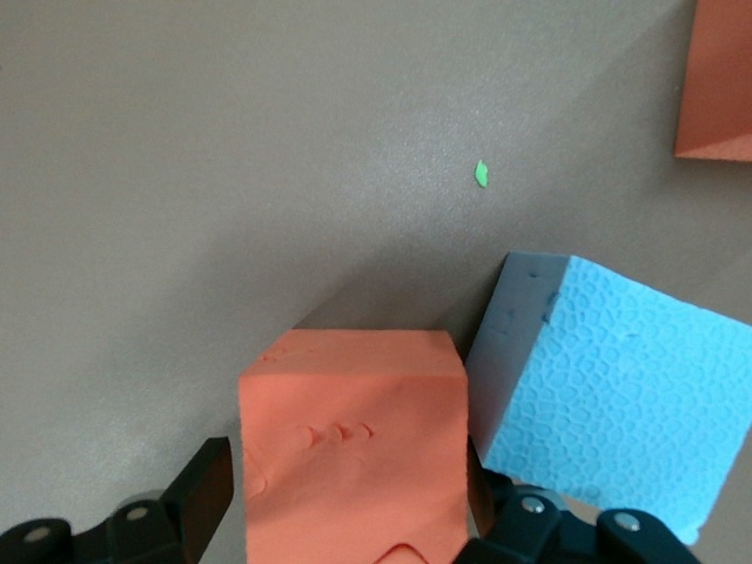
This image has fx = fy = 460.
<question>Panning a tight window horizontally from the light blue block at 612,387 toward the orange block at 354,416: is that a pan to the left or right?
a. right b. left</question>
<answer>b.</answer>
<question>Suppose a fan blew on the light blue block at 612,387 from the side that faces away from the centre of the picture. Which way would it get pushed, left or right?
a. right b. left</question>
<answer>b.</answer>
